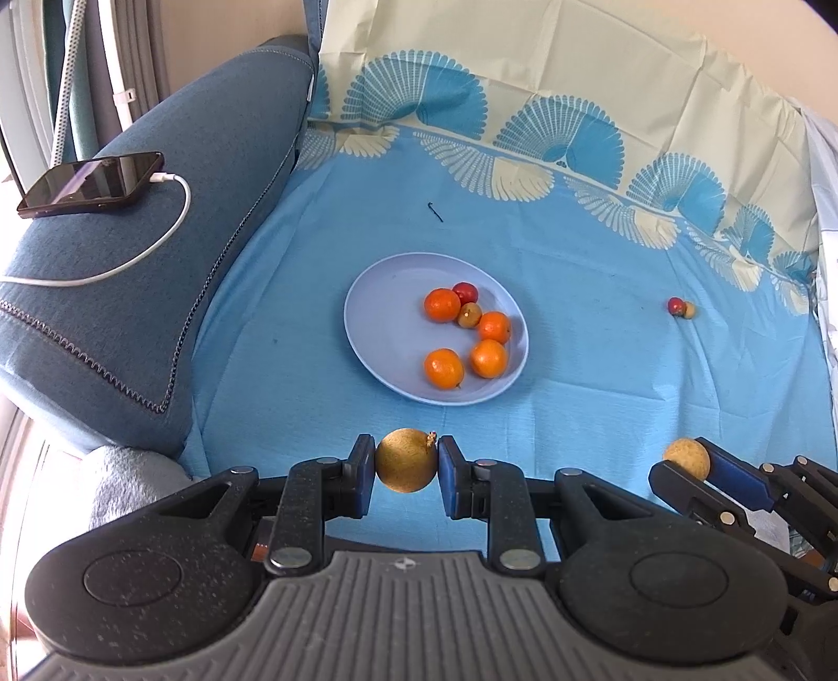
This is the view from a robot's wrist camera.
Operator: Suppose you tipped the photo onto its side so its top edge faced right. Which of the small red fruit at 466,292 or the round brown-yellow fruit at 406,454 would sit nearer the left edge?
Robot: the round brown-yellow fruit
Operator: Does the part of the blue cloth at 618,376 fall inside the right half of the frame?
Robot: yes
Operator: Would the round brown-yellow fruit at 406,454 need a longer hook than the small red fruit at 466,292 to pull it in to the camera?
Robot: no
